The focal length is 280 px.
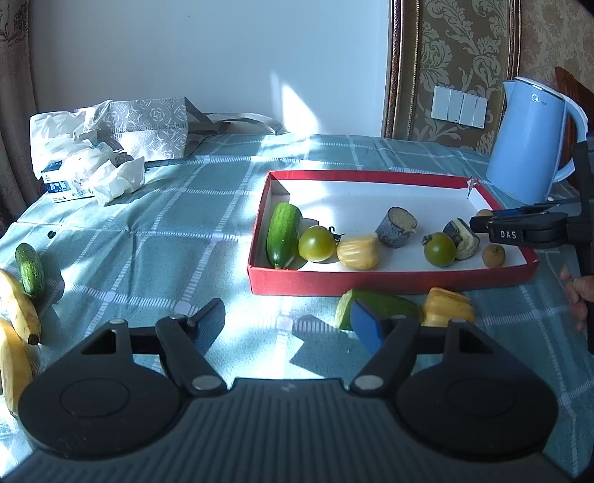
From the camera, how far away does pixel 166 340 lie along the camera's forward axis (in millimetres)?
78

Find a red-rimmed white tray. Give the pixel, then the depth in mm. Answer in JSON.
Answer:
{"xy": [390, 284], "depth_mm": 222}

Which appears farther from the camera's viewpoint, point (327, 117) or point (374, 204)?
point (327, 117)

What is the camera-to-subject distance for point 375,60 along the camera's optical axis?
58.6cm

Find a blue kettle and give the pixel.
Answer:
(527, 141)

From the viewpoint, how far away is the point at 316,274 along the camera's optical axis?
215 millimetres

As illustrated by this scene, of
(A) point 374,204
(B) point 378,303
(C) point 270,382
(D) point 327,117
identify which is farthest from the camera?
(D) point 327,117

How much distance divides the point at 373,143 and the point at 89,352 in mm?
605

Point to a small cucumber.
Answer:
(30, 269)

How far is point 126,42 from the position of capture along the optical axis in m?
0.580

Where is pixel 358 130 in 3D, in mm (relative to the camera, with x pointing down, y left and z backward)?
(-297, -197, -722)

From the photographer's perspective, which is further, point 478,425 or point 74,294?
point 74,294

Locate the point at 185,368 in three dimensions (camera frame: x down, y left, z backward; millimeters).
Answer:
(36, 28, -65)

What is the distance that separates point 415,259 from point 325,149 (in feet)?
1.052

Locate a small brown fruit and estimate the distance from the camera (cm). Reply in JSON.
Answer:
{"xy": [494, 255], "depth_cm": 23.7}

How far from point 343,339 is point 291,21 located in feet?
2.360

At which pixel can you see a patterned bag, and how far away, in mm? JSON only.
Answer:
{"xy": [149, 126], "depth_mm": 457}

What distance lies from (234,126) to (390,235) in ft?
1.910

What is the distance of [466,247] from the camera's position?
252 millimetres

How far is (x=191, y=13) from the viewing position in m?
0.541

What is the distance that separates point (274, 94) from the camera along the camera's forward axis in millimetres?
692

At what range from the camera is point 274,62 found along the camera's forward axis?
0.634m
